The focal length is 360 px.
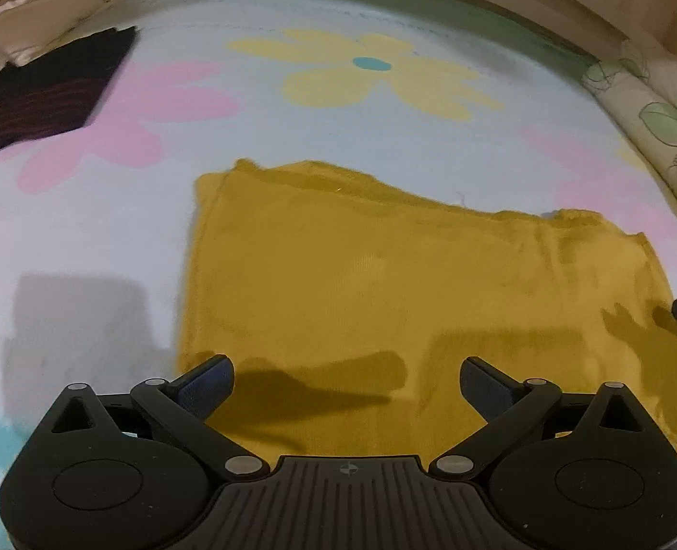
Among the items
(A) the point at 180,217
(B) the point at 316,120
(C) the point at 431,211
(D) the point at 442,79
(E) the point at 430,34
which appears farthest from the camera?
(E) the point at 430,34

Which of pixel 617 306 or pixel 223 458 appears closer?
pixel 223 458

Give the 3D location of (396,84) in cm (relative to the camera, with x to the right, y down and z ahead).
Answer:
(6.6, -22.4, 37.5)

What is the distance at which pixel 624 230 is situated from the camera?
31.4 centimetres

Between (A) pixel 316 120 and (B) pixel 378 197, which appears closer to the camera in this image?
(B) pixel 378 197

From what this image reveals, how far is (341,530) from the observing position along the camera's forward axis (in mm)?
45

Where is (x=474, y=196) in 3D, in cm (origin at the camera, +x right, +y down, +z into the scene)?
(11.6, -6.8, 28.5)

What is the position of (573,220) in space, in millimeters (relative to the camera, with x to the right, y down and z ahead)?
(214, -51, 274)

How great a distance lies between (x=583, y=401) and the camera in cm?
8.0

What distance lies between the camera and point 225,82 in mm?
318

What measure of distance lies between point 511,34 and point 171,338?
0.973m

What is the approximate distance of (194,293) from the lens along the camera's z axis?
18.0 cm

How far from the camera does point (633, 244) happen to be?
0.270 metres

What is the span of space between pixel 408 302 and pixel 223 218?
0.398 feet

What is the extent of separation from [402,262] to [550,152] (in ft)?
0.988

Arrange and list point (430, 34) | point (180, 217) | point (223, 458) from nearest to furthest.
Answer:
point (223, 458), point (180, 217), point (430, 34)

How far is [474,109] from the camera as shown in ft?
1.241

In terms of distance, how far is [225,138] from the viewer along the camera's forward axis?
269 mm

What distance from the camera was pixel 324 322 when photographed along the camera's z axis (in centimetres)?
18.6

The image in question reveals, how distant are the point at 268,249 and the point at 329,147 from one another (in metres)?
0.127

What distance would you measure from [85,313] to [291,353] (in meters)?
0.123

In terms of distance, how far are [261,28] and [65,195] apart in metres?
0.366

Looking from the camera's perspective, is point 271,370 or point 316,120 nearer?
point 271,370
